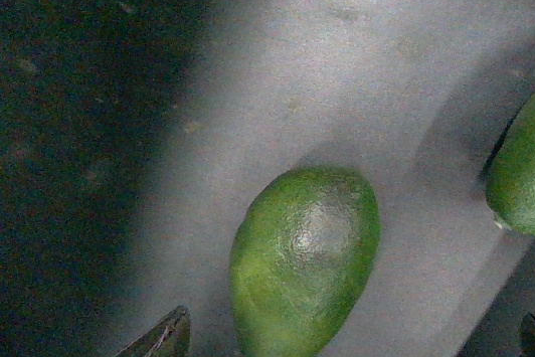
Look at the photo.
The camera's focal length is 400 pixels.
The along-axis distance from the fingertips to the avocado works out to 40mm.
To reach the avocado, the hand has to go left.
